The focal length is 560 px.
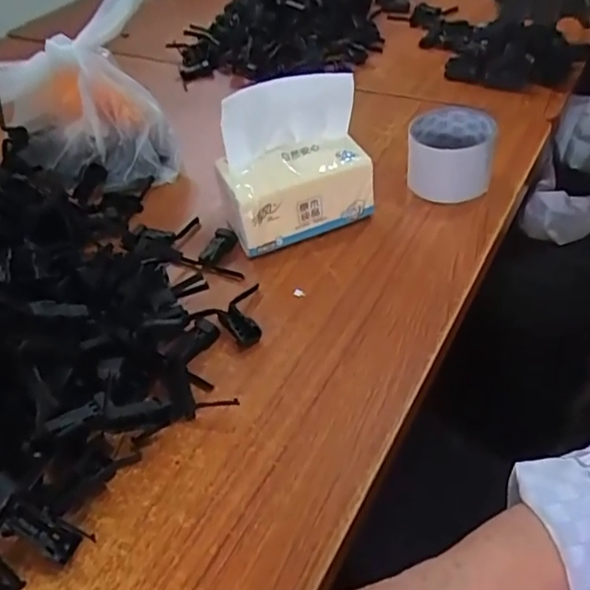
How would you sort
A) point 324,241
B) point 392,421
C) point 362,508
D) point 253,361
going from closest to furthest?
point 362,508
point 392,421
point 253,361
point 324,241

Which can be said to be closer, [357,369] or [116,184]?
[357,369]

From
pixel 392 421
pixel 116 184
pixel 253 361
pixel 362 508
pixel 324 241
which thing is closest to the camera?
pixel 362 508

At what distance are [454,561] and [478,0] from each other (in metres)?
0.890

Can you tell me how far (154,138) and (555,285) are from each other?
0.517m

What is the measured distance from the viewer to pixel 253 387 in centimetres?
43.5

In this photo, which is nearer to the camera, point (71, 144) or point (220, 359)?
point (220, 359)

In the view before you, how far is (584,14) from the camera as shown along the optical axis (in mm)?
637

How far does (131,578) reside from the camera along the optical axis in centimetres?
34.5

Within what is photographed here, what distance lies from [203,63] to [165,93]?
3.05 inches

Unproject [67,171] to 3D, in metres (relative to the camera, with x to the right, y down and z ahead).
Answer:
(-0.264, -0.144, 0.654)

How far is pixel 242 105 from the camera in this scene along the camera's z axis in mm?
512

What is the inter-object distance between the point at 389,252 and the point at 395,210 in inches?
2.55

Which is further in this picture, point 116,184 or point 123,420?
point 116,184

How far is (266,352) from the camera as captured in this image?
459 millimetres

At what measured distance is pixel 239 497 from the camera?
1.229ft

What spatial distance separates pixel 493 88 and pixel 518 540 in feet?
1.958

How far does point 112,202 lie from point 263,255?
0.184 metres

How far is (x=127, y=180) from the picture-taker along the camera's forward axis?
629 mm

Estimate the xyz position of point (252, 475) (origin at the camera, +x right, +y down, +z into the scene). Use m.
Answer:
(-0.029, 0.123, 0.385)

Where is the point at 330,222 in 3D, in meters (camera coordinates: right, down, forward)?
(0.035, -0.070, 0.549)

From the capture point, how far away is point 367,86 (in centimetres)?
76.4

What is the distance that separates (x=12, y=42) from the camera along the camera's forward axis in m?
1.061
